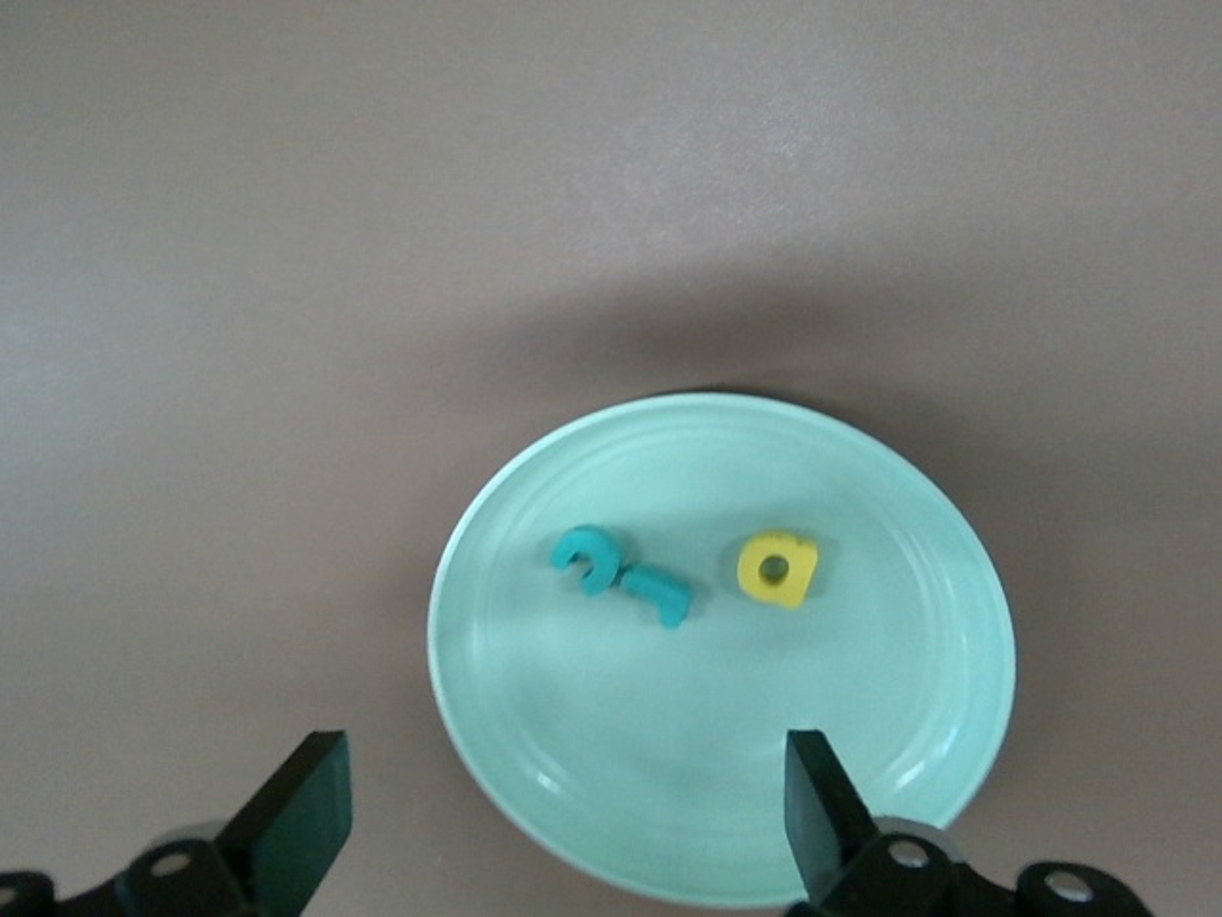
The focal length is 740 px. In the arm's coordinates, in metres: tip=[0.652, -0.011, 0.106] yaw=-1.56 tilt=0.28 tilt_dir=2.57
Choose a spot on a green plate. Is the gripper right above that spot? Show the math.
Green plate: pixel (625, 736)
Going straight down, the gripper lands at: (632, 553)
Gap right in the image ≈ -0.003 m
Gap up in the image ≈ -0.072 m
Image right, in the arm's axes = (cos(yaw), sin(yaw)) = (cos(-1.56), sin(-1.56)) = (0.011, -1.000)
Image up, in the arm's axes = (-sin(yaw), cos(yaw)) = (1.000, 0.011)
Move = gap right · image right + gap up · image up = -0.003 · (0.011, -1.000) + (-0.072) · (1.000, 0.011) = (-0.072, 0.002) m
Target = tip + move = (0.652, -0.011) + (-0.072, 0.002) = (0.580, -0.009) m
Length of the move = √((-0.072)² + 0.002²) = 0.072 m
Lined up (within 0.02 m)? 0.072 ≥ 0.02, so no
